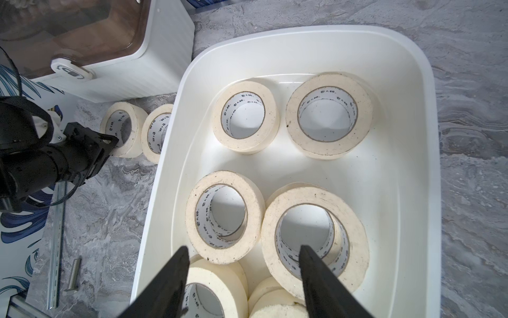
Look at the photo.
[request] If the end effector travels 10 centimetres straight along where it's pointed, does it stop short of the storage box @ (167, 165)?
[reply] yes
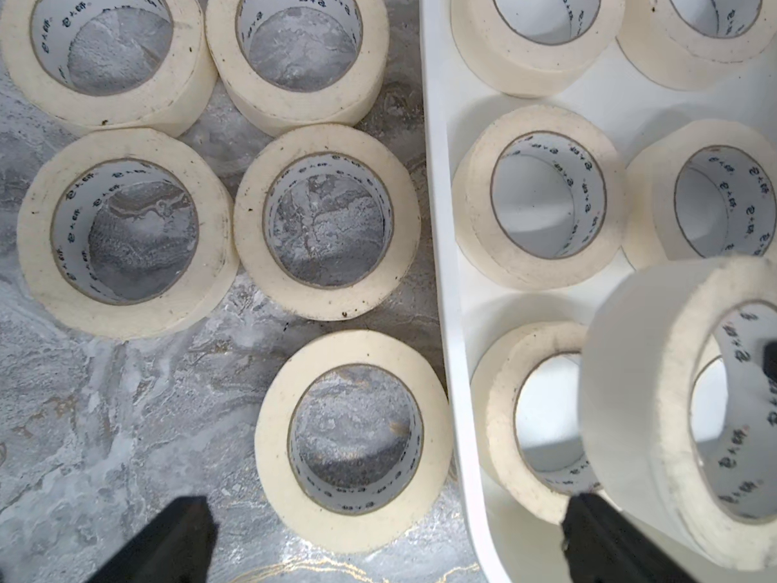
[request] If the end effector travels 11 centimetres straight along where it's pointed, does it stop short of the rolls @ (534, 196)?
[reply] yes
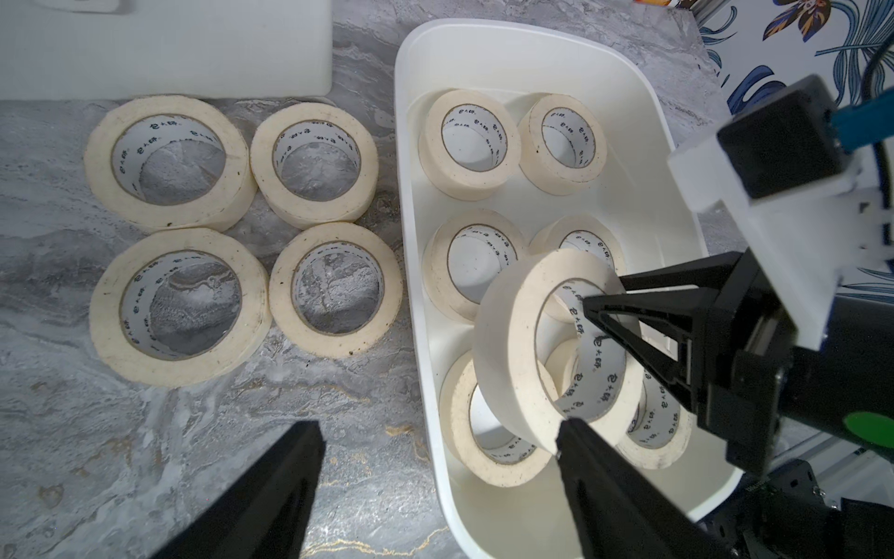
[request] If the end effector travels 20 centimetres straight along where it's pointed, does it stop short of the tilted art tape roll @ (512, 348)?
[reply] no
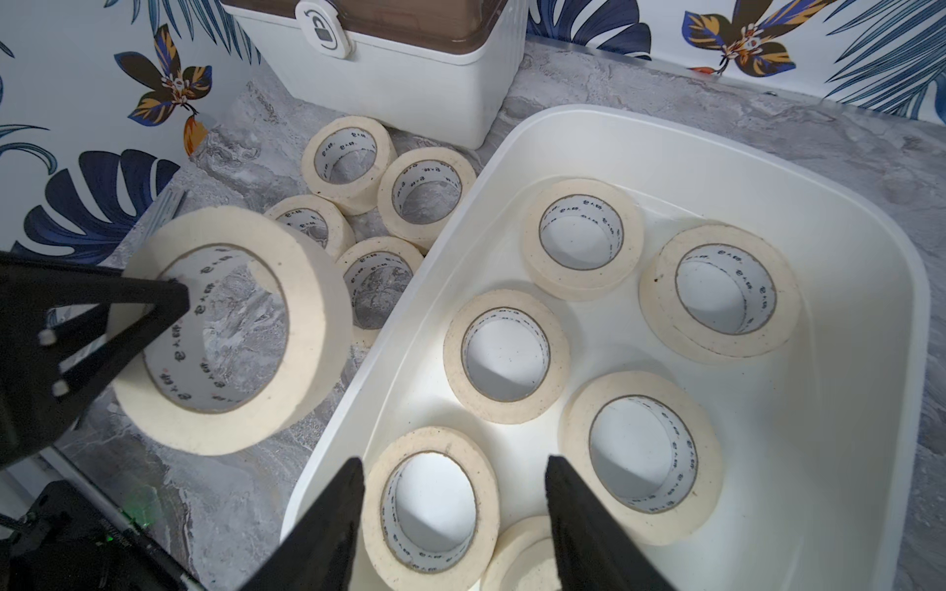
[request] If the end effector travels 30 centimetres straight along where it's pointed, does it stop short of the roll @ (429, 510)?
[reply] no
